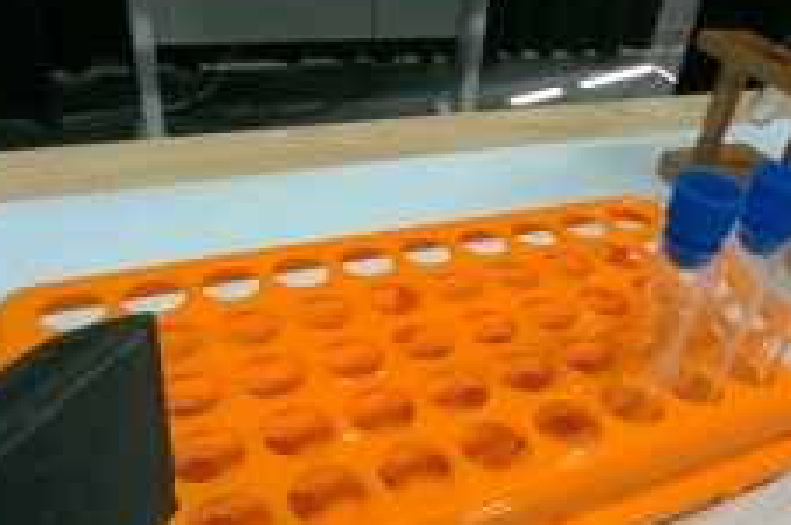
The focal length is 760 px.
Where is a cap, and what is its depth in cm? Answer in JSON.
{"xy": [708, 197], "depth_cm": 17.7}
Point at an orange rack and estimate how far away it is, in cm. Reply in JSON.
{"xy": [411, 463], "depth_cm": 19.4}
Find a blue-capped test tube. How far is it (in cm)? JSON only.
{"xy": [782, 190], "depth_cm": 17.9}
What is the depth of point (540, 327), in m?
0.252
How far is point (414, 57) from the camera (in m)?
2.344
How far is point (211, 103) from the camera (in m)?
1.942
